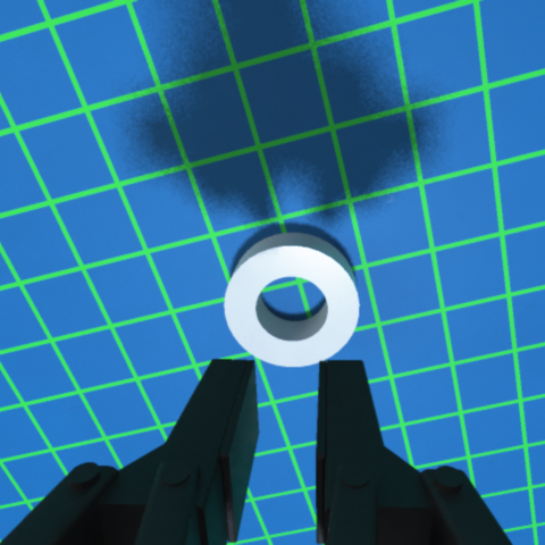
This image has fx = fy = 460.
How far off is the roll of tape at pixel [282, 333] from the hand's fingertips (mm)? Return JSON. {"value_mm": 97}
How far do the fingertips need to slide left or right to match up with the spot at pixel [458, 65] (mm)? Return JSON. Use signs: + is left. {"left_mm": -61}
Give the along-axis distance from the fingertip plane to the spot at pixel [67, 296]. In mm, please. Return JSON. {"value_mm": 102}
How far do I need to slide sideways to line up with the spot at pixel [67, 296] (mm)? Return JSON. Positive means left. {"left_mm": 115}
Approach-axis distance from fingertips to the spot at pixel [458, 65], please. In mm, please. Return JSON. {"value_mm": 104}
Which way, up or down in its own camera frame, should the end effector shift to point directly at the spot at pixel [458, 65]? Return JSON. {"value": "up"}
